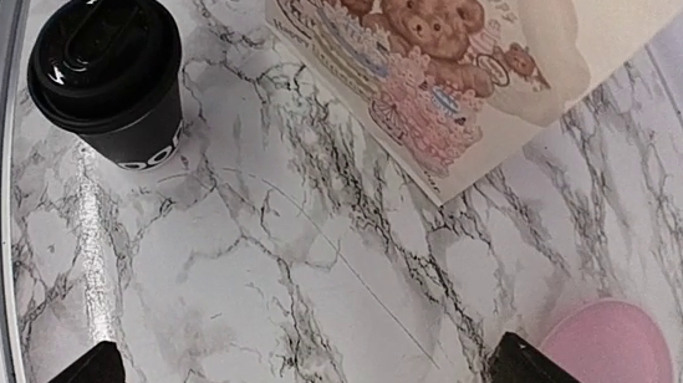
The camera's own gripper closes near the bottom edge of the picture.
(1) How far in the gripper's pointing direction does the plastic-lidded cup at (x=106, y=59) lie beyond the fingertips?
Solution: 134 millimetres
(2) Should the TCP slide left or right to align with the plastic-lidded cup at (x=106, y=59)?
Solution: left
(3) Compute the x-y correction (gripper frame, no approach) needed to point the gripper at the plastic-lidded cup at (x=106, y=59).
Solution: left: 99 millimetres and up: 44 millimetres
